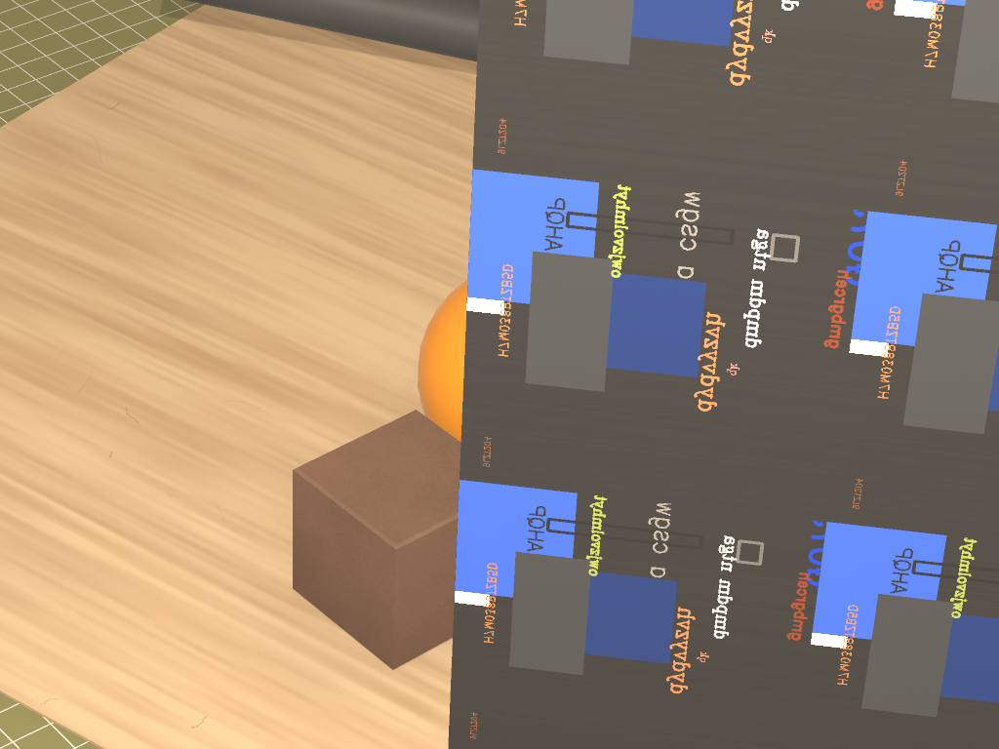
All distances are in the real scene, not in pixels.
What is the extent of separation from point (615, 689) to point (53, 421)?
0.27 meters

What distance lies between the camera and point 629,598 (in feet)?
2.29

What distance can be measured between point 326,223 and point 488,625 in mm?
331

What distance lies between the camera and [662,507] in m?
0.68

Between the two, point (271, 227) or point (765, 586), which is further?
point (271, 227)

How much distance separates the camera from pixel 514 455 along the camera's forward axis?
0.68 meters

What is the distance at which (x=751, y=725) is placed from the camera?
2.344 ft

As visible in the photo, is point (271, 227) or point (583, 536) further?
point (271, 227)

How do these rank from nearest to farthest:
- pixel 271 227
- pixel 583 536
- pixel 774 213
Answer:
pixel 774 213
pixel 583 536
pixel 271 227

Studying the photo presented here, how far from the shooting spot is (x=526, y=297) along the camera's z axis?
653 millimetres

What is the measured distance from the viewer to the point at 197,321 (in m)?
0.97

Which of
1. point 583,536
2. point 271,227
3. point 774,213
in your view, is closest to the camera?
point 774,213

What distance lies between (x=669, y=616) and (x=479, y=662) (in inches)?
1.85

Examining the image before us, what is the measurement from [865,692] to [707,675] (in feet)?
0.12

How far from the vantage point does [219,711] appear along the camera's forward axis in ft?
2.71

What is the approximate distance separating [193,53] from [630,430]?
0.47 meters

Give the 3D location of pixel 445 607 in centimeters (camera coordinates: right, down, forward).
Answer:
(-1.5, 6.3, 84.3)

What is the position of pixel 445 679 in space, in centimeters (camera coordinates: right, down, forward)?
(-1.5, 8.2, 84.0)

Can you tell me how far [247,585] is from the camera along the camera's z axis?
86.8 cm

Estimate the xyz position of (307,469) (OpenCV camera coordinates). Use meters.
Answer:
(-0.052, 0.026, 0.840)

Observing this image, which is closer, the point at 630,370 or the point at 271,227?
the point at 630,370

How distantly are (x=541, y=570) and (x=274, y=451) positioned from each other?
0.772ft

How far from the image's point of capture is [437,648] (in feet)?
2.79
